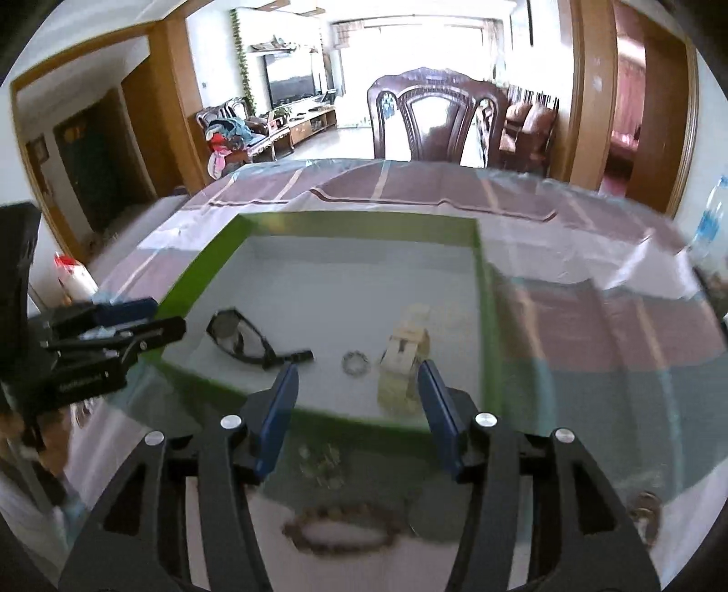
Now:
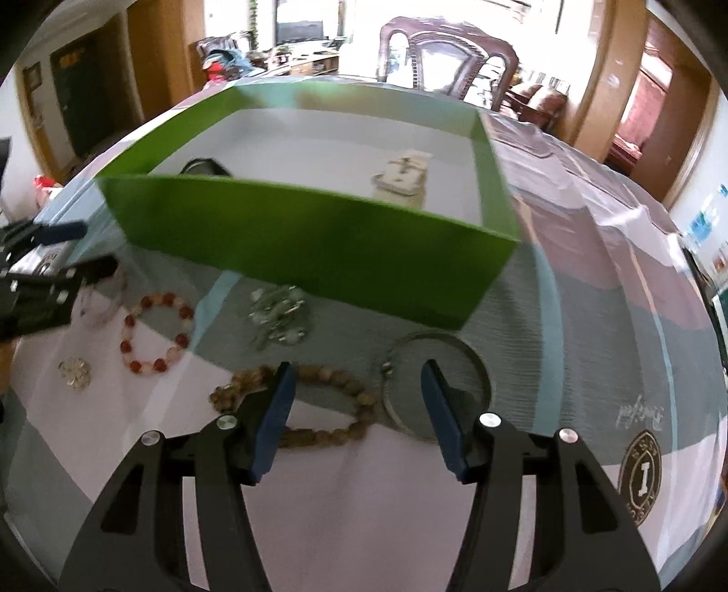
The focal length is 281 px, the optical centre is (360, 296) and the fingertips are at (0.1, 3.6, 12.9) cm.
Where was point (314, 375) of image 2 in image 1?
[355, 509]
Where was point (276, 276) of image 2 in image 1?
[317, 438]
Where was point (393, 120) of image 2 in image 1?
[397, 240]
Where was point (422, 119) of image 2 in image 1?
[422, 236]
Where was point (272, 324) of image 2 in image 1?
[320, 477]
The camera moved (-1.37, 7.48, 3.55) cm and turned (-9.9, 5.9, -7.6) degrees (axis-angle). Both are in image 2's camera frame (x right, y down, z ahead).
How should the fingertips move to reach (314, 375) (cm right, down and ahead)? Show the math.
Match in image 1: (355, 509)
Lens distortion: too large to triangulate
Estimated depth: about 13.2 cm
Right of the camera = (x - centre x) * depth / focal length = (314 - 360) * 13.2 / 281 = -2.2 cm
Down from the camera = (y - centre y) * depth / focal length = (375 - 296) * 13.2 / 281 = 3.7 cm
From the fingertips = (right, down, depth) - fingertips = (-2.2, 3.7, 13.2) - (0.1, 3.6, 12.9) = (-2.3, 0.1, 0.3) cm
Between the fingers? maybe
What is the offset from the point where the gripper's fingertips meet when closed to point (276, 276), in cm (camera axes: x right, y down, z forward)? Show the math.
Match in image 1: (317, 438)
Lens distortion: too large to triangulate
Estimated depth: about 15.7 cm
Right of the camera = (x - centre x) * depth / focal length = (276 - 360) * 15.7 / 281 = -4.7 cm
Down from the camera = (y - centre y) * depth / focal length = (276 - 296) * 15.7 / 281 = -1.1 cm
From the fingertips = (right, down, depth) - fingertips = (-4.7, -1.1, 15.7) - (0.1, 3.6, 12.9) = (-4.8, -4.7, 2.8) cm
Between the fingers? no
